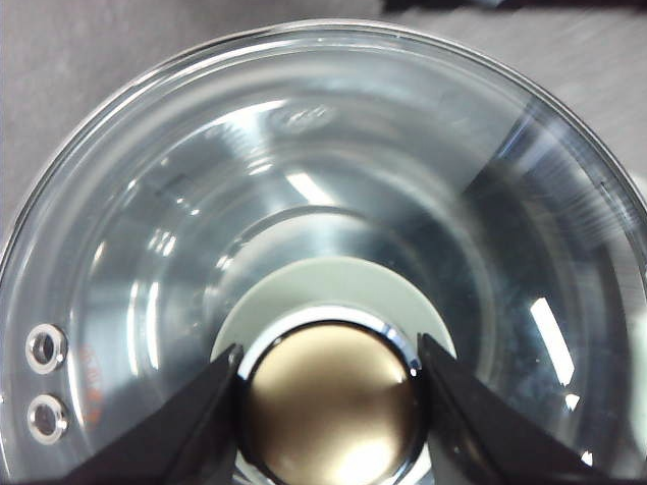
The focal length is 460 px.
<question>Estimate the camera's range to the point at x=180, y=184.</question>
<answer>~20.5 centimeters.</answer>
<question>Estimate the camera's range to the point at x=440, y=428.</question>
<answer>~10.0 centimeters.</answer>
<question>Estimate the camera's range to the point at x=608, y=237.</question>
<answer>~17.8 centimeters.</answer>
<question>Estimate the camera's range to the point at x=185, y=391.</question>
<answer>~9.8 centimeters.</answer>
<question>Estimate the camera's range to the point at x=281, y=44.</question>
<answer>~17.3 centimeters.</answer>
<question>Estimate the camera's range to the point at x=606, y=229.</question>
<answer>~17.7 centimeters.</answer>
